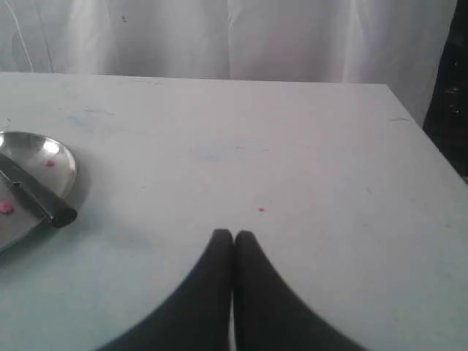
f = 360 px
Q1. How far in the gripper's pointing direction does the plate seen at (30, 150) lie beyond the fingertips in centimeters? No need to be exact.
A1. 35

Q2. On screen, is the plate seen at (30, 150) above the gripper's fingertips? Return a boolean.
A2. True

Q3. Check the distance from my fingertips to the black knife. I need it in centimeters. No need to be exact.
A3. 33

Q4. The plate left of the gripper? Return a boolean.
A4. True

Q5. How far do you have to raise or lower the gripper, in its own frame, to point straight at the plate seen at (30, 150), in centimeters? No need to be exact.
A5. 8 down

